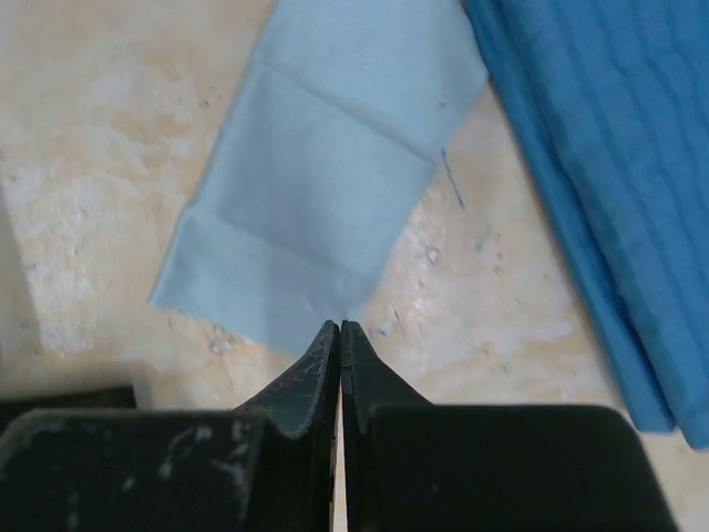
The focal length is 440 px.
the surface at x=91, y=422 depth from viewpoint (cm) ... 3.3
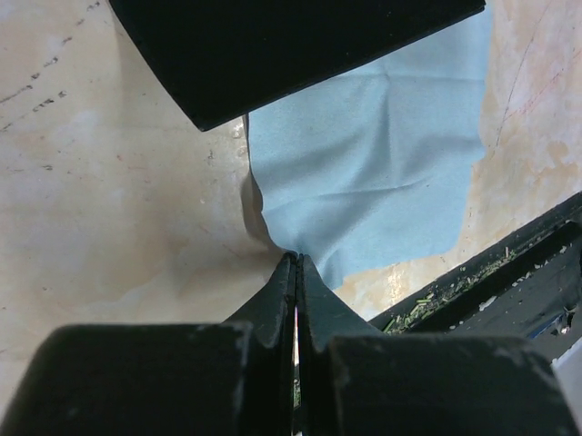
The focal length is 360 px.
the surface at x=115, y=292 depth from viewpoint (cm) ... 12.1
